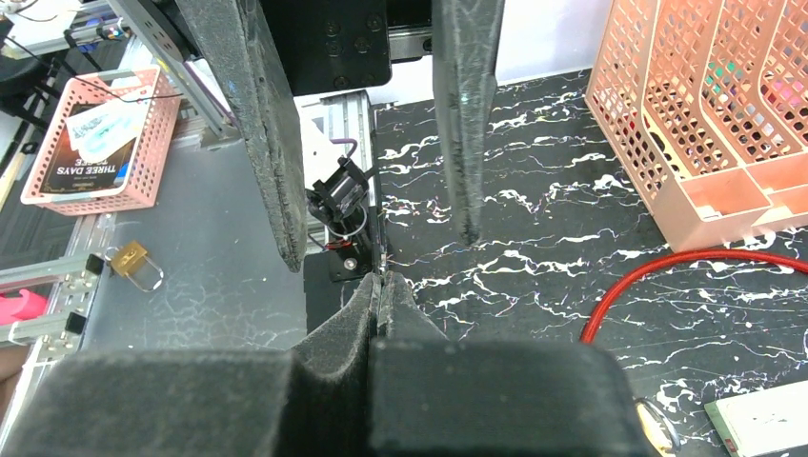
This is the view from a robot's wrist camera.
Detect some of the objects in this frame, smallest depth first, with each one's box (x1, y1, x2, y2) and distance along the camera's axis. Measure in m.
red cable: [579, 249, 808, 344], 0.529 m
pink plastic object: [586, 0, 808, 251], 0.668 m
pink plastic object: [0, 289, 47, 326], 0.697 m
brass padlock: [107, 241, 164, 291], 0.704 m
pink plastic object: [21, 66, 180, 215], 0.789 m

